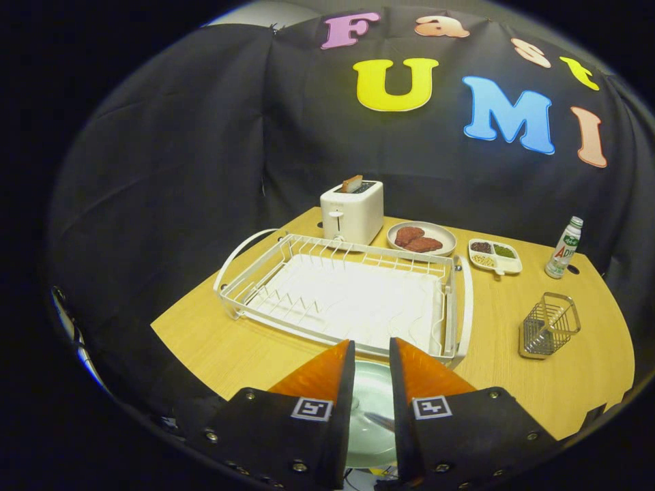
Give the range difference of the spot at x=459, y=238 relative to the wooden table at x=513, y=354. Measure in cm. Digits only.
42.0
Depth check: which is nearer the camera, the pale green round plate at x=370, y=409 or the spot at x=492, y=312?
pale green round plate at x=370, y=409
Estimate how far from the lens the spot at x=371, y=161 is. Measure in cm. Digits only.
76.3
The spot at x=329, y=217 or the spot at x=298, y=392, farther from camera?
spot at x=329, y=217
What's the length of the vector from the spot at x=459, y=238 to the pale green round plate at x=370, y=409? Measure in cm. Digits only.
65.0
